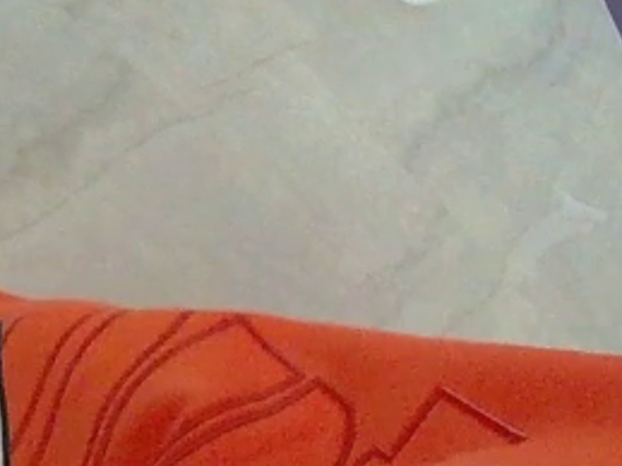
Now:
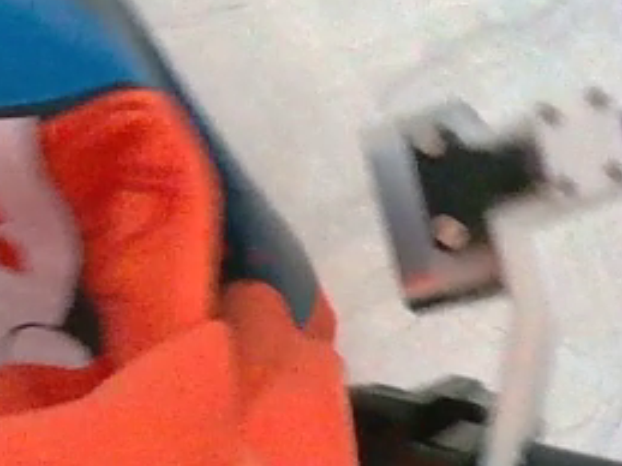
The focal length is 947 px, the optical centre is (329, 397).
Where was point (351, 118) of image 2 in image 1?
[379, 181]
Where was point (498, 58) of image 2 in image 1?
[509, 103]
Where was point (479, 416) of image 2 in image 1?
moved
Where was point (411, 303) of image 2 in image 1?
moved
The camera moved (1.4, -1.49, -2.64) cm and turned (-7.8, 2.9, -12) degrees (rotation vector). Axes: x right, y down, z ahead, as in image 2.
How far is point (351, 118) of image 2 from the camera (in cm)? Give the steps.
In image 1: (379, 181)
Lens distortion: small
With the camera's turn undone = (379, 181) rotated by (7.8, -2.9, 12) degrees = (392, 53)
Parallax in y = 53 - 118 = -65 px
Pixels from centre = 53 - 397 = -344 px
Depth = (focal length × move down - pixels from centre × move ahead) / parallax = (947 × (-1.49) - (-344) × (-2.64)) / (-65) = (-1411.03 - 908.16) / (-65) = -2319.19 / (-65) = 35.7 cm
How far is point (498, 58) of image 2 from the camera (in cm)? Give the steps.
In image 1: (509, 103)
Lens distortion: small
With the camera's turn undone = (509, 103) rotated by (7.8, -2.9, 12) degrees = (541, 1)
Parallax in y = 1 - 58 = -57 px
Pixels from centre = 1 - 397 = -396 px
Depth = (focal length × move down - pixels from centre × move ahead) / parallax = (947 × (-1.49) - (-396) × (-2.64)) / (-57) = (-1411.03 - 1045.44) / (-57) = -2456.47 / (-57) = 43.1 cm
